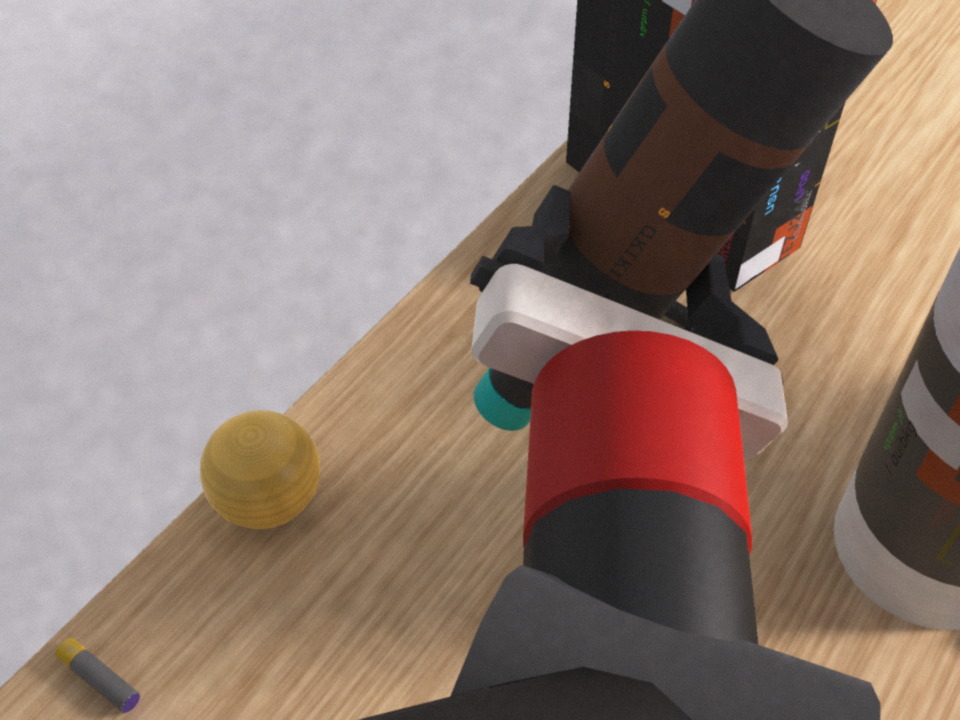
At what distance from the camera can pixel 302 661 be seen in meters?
0.49

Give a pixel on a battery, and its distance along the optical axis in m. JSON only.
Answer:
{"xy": [97, 675], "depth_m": 0.476}

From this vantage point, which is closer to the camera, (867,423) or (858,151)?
(867,423)

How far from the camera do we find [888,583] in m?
0.49

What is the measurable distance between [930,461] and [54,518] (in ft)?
4.09

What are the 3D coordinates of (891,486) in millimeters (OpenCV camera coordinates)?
(174, 53, 459)

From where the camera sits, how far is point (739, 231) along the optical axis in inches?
23.65

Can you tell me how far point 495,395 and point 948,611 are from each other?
0.734 feet

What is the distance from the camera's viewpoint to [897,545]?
0.47 meters

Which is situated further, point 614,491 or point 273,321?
point 273,321

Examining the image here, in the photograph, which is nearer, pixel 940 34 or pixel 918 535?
pixel 918 535

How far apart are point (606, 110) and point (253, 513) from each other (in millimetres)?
315

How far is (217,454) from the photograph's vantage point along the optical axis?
19.71 inches

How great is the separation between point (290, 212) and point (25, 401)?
51.1 centimetres

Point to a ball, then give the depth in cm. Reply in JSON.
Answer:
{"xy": [259, 469], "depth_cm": 49.5}

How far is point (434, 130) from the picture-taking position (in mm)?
1919

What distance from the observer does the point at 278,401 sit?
1541mm

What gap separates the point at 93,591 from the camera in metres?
1.35

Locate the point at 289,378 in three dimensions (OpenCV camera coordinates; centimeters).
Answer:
(-27.4, 2.7, 156.7)
